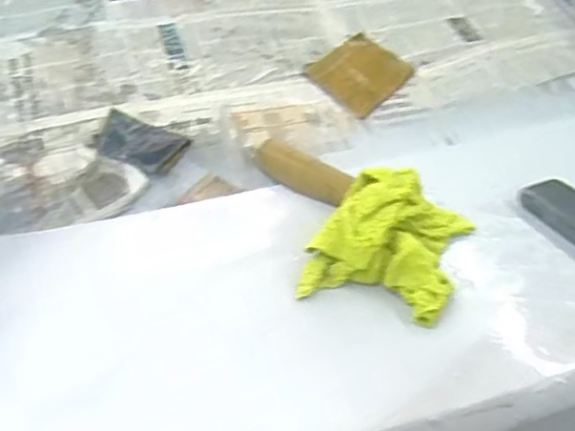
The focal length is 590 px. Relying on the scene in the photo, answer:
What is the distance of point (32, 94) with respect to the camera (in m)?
0.760

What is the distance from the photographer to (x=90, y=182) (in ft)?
2.286

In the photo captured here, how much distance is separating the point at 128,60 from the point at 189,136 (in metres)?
0.149

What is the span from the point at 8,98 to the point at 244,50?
1.028 feet

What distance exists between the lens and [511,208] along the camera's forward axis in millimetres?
690

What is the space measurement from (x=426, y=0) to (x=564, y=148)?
346 millimetres

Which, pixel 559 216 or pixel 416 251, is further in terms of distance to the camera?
pixel 559 216

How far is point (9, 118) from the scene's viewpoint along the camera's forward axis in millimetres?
742

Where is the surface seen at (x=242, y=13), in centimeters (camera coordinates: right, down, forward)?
(-6.6, -29.9, 87.7)

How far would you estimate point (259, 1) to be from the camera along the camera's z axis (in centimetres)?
89.4

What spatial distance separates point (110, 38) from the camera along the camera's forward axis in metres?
0.811

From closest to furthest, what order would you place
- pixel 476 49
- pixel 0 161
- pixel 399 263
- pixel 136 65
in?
pixel 399 263
pixel 0 161
pixel 136 65
pixel 476 49

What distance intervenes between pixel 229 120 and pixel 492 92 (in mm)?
404

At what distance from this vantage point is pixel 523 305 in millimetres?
577

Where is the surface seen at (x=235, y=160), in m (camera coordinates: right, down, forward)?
(-0.065, -0.068, 0.736)

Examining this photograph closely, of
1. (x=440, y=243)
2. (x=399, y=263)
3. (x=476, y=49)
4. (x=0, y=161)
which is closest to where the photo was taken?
(x=399, y=263)

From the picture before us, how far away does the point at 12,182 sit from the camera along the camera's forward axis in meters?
0.697

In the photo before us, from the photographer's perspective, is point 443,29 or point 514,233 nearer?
point 514,233

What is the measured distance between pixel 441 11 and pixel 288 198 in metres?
0.475

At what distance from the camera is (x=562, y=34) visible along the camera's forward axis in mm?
1023

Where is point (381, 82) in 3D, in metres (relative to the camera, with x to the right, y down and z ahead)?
(0.137, -0.193, 0.846)

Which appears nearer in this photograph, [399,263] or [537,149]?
[399,263]

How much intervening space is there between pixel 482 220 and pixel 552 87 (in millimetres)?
369
